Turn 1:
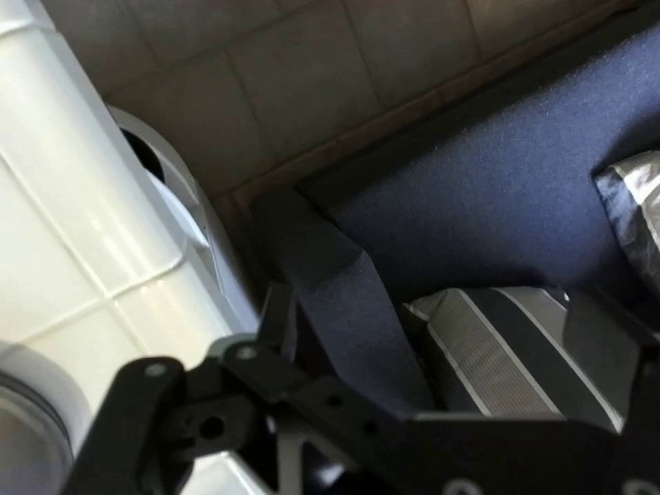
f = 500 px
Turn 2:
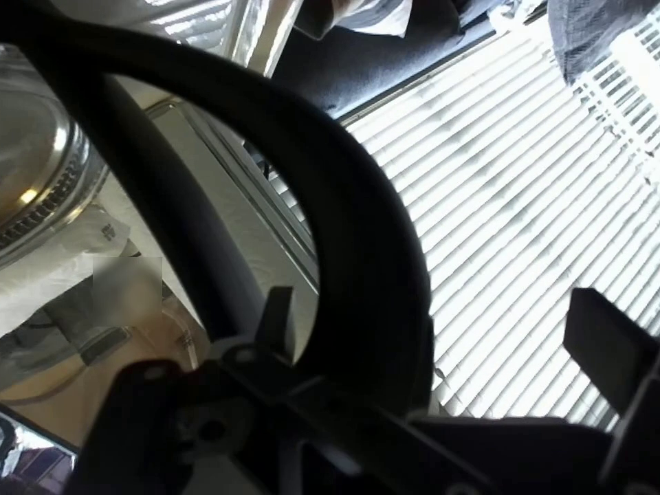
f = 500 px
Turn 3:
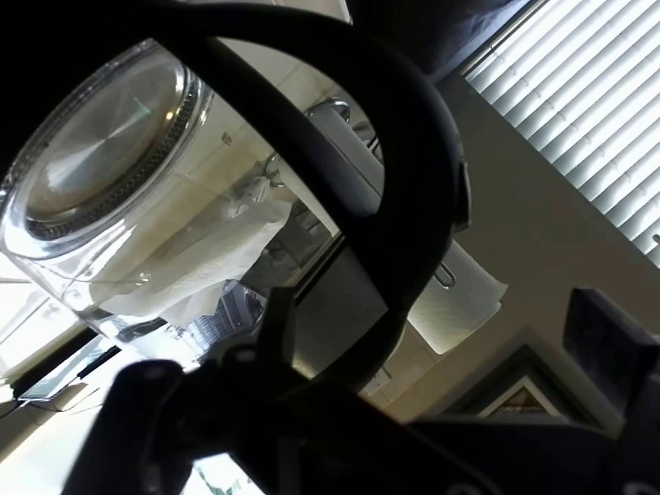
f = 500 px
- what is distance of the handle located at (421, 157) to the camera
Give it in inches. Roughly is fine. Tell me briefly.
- Around 7 inches.
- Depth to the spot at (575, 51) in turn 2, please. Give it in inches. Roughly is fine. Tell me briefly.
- Around 60 inches.
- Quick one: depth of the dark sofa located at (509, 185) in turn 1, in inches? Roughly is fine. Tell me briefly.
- Close to 37 inches.
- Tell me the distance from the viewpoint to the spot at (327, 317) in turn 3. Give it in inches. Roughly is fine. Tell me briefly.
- About 8 inches from the camera.
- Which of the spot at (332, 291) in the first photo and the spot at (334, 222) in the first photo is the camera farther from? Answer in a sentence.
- The farther one is the spot at (334, 222) in the first photo.
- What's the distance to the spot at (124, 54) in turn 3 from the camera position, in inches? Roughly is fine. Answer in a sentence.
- I'd estimate 8 inches.
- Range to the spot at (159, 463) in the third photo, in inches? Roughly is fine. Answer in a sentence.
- I'd estimate 4 inches.
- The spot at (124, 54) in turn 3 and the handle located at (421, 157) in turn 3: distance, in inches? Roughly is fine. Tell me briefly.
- approx 5 inches
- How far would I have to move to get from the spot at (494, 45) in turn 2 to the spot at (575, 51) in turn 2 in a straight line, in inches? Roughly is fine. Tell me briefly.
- 11 inches
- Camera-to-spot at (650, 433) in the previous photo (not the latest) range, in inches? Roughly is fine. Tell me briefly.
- 3 inches or so.
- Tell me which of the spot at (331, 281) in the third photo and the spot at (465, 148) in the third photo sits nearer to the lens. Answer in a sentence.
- I'd say the spot at (331, 281) in the third photo.
